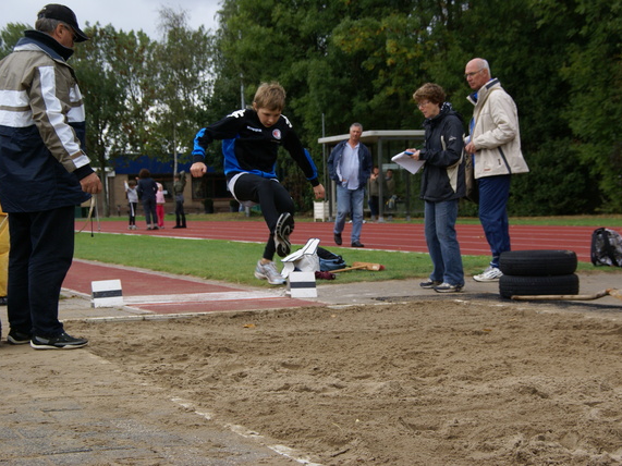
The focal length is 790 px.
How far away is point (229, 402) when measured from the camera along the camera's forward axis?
11.8 ft

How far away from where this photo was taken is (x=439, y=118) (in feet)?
27.1

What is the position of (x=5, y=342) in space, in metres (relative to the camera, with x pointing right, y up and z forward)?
(-2.11, -0.76, 5.51)

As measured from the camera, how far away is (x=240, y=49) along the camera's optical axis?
3649 cm

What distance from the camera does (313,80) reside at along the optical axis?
3335 centimetres

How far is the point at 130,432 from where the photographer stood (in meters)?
3.12

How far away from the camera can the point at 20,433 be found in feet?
10.2

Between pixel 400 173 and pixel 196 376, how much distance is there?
2367 cm

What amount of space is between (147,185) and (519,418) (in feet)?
76.9

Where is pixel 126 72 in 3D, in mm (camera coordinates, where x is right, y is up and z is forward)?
(-11875, 10366, 51396)

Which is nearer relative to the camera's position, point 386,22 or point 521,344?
point 521,344

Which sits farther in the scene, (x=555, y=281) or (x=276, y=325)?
(x=555, y=281)

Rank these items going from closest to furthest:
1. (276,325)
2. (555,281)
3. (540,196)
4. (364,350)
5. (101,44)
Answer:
(364,350) < (276,325) < (555,281) < (540,196) < (101,44)

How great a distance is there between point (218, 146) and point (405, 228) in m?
26.7

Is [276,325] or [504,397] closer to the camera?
[504,397]

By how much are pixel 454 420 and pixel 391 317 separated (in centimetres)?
304

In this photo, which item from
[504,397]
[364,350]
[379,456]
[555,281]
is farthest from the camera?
[555,281]

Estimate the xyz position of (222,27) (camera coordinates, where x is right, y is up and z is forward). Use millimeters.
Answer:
(-5559, 12941, 50117)

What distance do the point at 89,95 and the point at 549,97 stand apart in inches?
1205

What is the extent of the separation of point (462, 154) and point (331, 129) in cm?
2771

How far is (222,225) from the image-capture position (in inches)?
1133

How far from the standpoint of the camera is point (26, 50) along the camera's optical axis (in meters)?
5.17

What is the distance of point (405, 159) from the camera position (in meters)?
8.39
